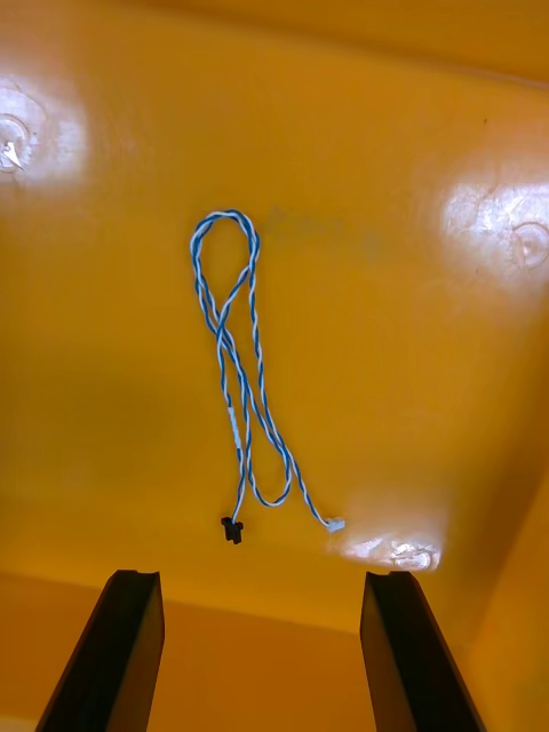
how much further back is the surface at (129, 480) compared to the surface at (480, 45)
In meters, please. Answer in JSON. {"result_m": 0.062}
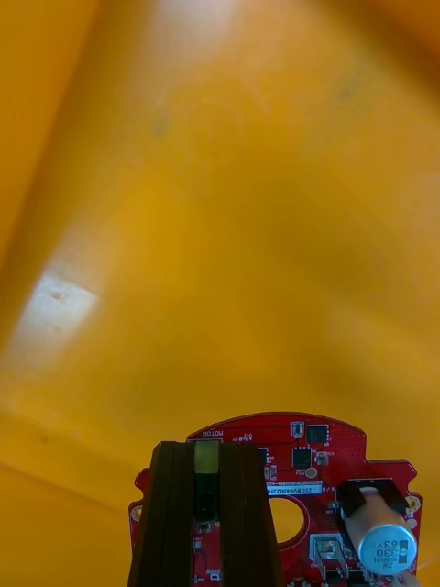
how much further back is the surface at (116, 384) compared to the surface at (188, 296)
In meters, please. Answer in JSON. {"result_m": 0.023}
